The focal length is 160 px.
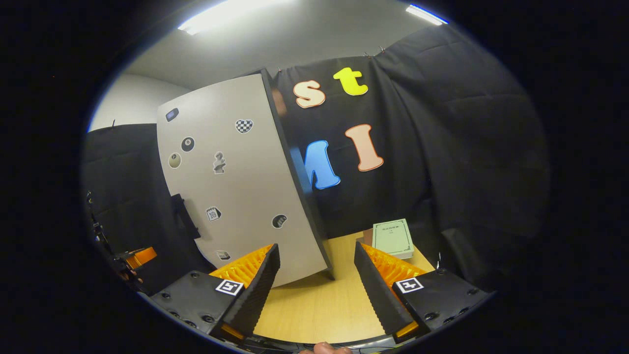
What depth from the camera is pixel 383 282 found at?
0.246 ft

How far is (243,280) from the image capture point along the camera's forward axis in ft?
0.255

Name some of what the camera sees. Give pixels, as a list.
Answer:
- green cover (391, 238)
- door (231, 182)

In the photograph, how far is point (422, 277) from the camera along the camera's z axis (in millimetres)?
65
